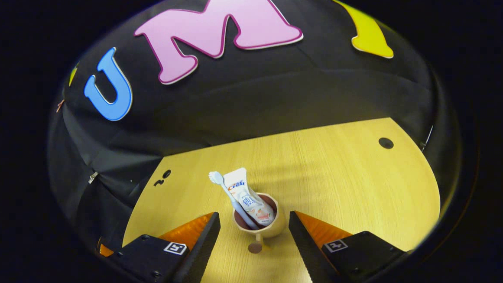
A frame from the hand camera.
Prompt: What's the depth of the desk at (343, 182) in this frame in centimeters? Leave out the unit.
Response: 25.9

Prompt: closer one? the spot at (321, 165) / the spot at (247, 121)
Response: spot at (321, 165)

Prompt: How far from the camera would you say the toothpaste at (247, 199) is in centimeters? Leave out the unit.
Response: 18.0

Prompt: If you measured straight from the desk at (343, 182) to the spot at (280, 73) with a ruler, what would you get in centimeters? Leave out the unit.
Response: 32.4

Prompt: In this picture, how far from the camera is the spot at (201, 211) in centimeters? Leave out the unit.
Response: 32.2

